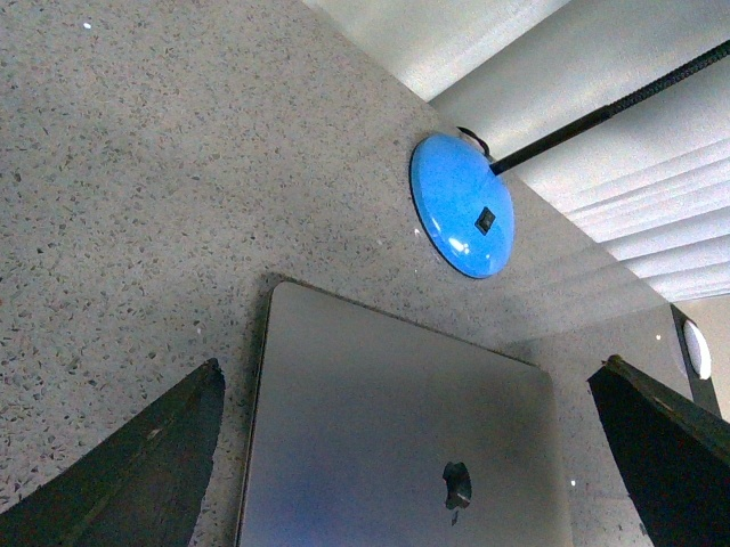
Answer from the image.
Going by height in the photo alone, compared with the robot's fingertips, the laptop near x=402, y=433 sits lower.
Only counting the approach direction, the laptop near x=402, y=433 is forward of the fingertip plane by 0.116 metres.
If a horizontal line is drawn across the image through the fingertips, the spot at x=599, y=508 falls below it.
